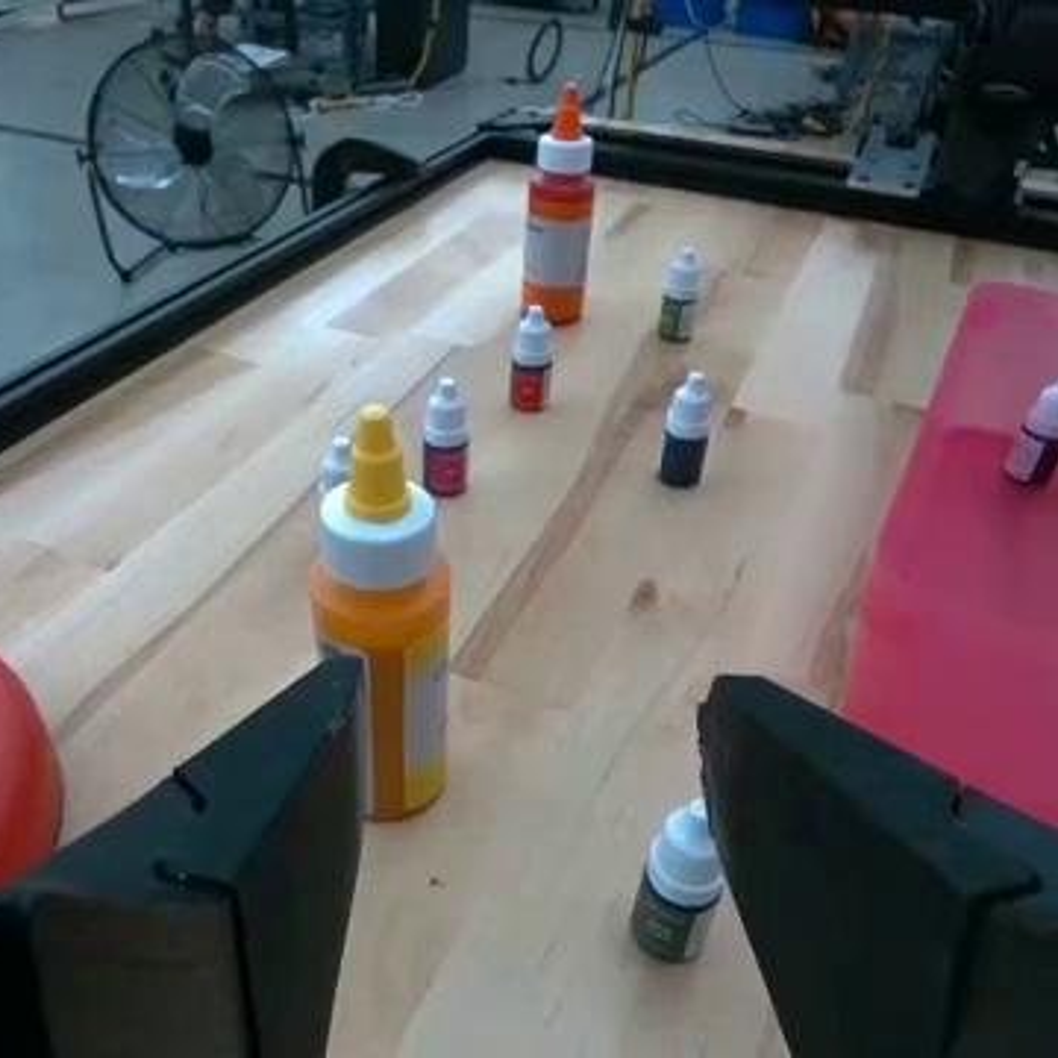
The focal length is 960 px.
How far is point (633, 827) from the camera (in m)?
0.27
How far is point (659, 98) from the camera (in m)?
2.62
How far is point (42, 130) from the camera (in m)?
2.56
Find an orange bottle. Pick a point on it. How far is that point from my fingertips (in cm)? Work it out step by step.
Where the fingertips would meet: at (546, 704), depth ≈ 11.0 cm
Orange bottle: at (389, 636), depth ≈ 22.9 cm
Ahead = object depth − fingertip depth = 22.9 − 11.0 = 11.9 cm
Right of the fingertips ≈ -2.7 cm
Down from the fingertips ≈ 0.5 cm
Total distance = √(ahead² + right² + down²) = √(11.9² + (-2.7)² + 0.5²) = 12.2 cm
